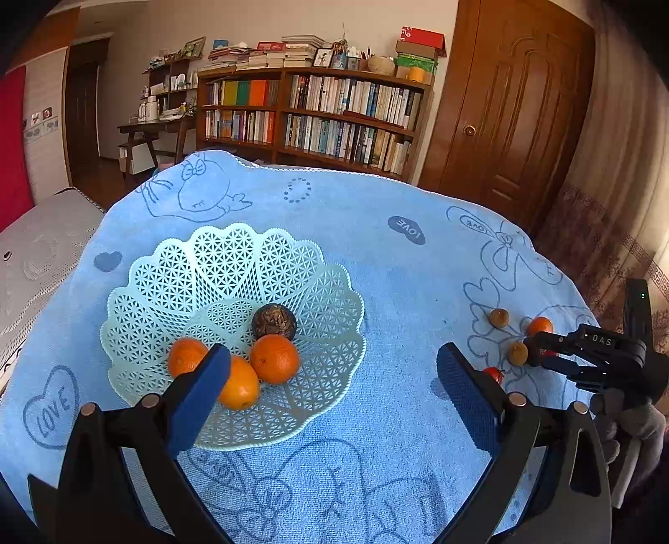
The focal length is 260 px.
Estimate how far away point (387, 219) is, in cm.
43.9
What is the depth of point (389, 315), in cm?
27.5
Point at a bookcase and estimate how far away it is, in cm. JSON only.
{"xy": [277, 116], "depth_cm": 133.0}
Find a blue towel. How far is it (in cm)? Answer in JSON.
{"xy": [384, 467], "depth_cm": 15.2}
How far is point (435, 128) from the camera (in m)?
1.205
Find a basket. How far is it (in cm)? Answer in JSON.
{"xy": [203, 288], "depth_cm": 24.5}
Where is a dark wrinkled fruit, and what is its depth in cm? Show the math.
Pixel: (272, 318)
Opposite edges: (252, 320), (296, 322)
Size in the image = sqrt((296 - 252)^2 + (322 - 320)^2) = 44 px
Actual size: about 3.9 cm
Depth = focal length * actual size / size in the image = 260 * 3.9 / 44 = 23.0 cm
